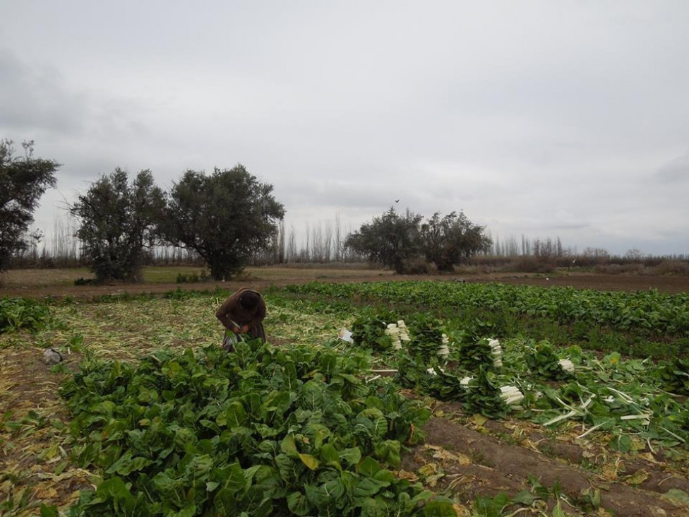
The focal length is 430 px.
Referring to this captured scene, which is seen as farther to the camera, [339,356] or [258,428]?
[339,356]

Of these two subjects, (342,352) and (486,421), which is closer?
(486,421)

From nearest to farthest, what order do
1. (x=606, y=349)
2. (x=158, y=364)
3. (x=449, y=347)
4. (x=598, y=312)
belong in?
1. (x=158, y=364)
2. (x=449, y=347)
3. (x=606, y=349)
4. (x=598, y=312)

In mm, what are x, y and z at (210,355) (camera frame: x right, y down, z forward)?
(-1652, 1193, 5262)

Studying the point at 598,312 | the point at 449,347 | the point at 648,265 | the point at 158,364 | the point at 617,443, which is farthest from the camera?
the point at 648,265

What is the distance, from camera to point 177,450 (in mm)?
3119

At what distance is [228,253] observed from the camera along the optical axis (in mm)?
27609

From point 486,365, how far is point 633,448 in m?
2.04

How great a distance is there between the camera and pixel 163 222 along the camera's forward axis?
26.0 m

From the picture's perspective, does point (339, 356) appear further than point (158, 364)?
Yes

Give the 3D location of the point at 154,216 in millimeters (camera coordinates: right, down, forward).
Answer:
(-11266, -2497, 25453)

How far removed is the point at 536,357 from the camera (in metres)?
5.80

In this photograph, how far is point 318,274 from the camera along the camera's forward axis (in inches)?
1416

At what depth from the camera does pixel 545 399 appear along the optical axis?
478cm

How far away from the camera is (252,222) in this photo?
27391 mm

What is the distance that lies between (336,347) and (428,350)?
1.72m

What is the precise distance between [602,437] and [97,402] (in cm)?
474

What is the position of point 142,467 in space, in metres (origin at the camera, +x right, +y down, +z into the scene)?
(-1.43, 1.48, 3.03)

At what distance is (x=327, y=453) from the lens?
273 centimetres

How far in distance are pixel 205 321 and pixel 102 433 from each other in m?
7.34

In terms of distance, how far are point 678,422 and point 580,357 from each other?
2.18m

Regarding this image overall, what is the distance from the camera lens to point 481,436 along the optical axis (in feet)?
13.3

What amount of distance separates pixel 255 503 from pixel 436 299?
12.8 meters
